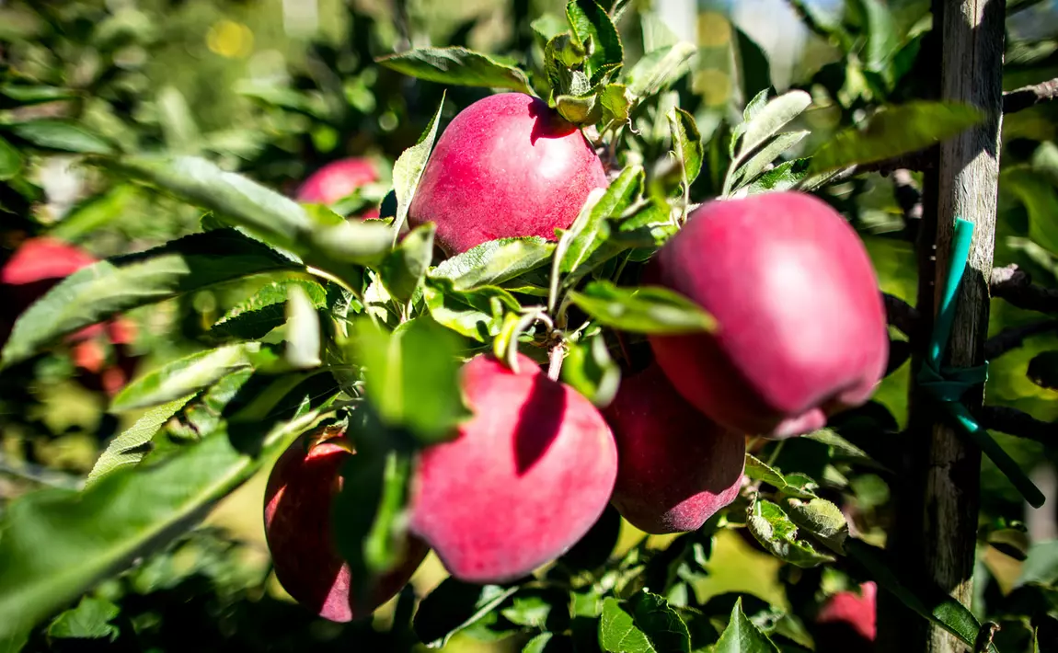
1. how far past the green leaf seen at (263,211) is the leaf with serrated edge seen at (457,68), depth-wise
Reply in plain English.
Measured from the camera, the leaf with serrated edge seen at (457,68) sits behind the green leaf seen at (263,211) by 11.2 cm.
2. how far past the red apple seen at (774,315) is the surface at (356,303), depth-wise
Reply in plain English.
Measured from the camera, the surface at (356,303) sits behind the red apple seen at (774,315) by 10.1 cm.
3. how far past the apple leaf seen at (896,133) is the teal plastic tie seen at (966,377), depth-wise
Reply in plain English.
Measured from the camera, the teal plastic tie seen at (966,377) sits behind the apple leaf seen at (896,133) by 9.3 cm.
4. At what distance from the camera does the surface at (130,546) appear? Reply in plain English.
As far as I can tell, the surface at (130,546) is 27.3 cm from the camera.
5. Camera distance of the surface at (574,478)? Reply in plain English.
From the lens, the surface at (574,478) is about 30.5 cm away.
6. I'd like to know the distance between the leaf with serrated edge seen at (457,68) and the teal plastic tie seen at (966,377). Reply in plain English.
From the leaf with serrated edge seen at (457,68) to the teal plastic tie seen at (966,377) it is 24.8 cm.
7. Tell me how far into the scene the surface at (367,465) sits, measured from the camera. Reply in plain English.
The distance from the camera to the surface at (367,465) is 27.2 cm.
